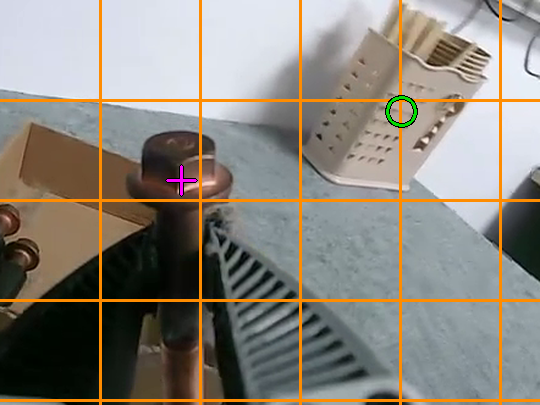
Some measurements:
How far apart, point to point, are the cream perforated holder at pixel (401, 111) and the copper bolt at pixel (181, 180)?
56.3 centimeters.
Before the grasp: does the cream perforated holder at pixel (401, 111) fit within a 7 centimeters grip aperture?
No.
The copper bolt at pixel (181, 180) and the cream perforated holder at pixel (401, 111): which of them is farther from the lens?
The cream perforated holder.
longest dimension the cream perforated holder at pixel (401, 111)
22.8 centimeters.
